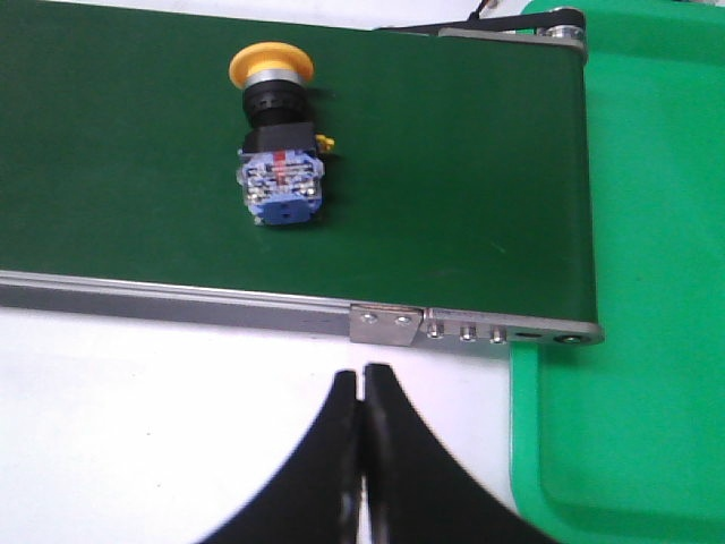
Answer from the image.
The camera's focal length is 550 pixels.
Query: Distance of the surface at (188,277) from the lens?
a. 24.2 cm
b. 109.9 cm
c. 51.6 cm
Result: a
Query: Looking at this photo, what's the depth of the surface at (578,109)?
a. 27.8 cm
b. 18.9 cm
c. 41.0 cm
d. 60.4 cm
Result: a
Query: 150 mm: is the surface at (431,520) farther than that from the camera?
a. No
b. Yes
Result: a
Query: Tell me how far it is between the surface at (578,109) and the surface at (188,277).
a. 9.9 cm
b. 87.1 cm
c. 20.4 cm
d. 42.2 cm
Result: c
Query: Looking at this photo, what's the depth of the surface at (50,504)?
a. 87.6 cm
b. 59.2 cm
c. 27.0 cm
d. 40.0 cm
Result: c
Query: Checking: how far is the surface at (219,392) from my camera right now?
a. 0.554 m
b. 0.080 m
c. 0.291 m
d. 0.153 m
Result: c
